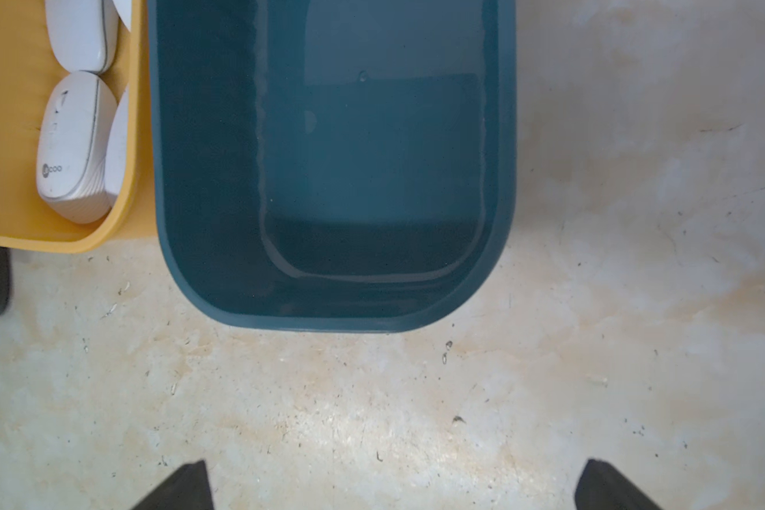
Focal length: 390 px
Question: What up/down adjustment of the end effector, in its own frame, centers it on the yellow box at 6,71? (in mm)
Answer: For the arm to point straight at the yellow box at 6,71, its up/down shift in the tool frame is 71 millimeters up.

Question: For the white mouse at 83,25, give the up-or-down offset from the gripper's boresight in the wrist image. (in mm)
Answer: Relative to where the jaws point in the wrist view, the white mouse at 83,25 is 96 millimeters up.

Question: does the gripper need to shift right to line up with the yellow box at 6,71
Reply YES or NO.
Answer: NO

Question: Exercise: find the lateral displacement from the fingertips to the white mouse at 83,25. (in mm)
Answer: To be in line with the white mouse at 83,25, the fingertips should slide 206 millimeters to the left.

